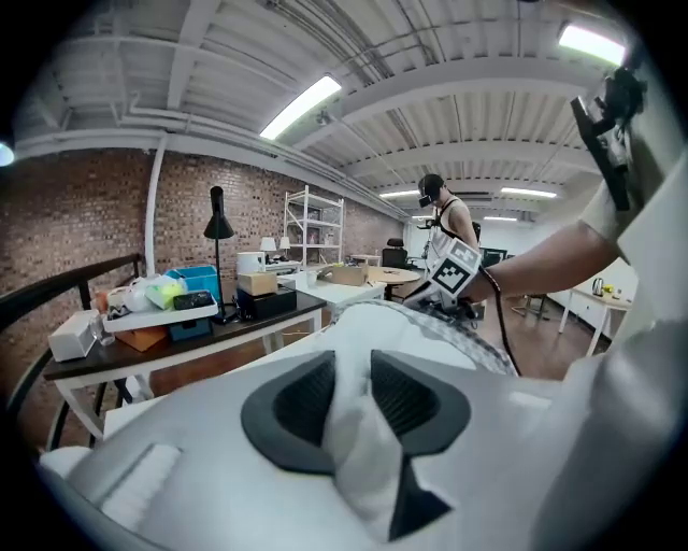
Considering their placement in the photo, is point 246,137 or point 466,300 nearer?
point 466,300

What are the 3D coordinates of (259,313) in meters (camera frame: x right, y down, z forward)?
(-0.351, 0.166, 0.586)

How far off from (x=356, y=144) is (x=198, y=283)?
3255mm

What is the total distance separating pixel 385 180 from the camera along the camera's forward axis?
13.799ft

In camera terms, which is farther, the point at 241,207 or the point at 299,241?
the point at 299,241

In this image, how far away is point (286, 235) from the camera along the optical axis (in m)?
2.910

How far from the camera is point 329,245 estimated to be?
3.049 metres

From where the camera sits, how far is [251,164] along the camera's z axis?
7.141 feet

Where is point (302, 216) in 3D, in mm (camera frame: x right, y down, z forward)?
(-933, -1118, 3155)

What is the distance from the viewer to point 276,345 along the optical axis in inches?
54.64

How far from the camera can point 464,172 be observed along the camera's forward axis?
3.018 m

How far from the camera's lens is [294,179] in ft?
9.475

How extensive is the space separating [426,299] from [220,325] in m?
0.676

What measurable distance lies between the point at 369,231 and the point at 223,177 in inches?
165.20

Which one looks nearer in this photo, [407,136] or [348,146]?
[407,136]

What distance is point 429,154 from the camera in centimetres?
241.6

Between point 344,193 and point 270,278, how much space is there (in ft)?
13.017

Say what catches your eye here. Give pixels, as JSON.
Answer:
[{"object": "checked pillowcase", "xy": [473, 345]}]
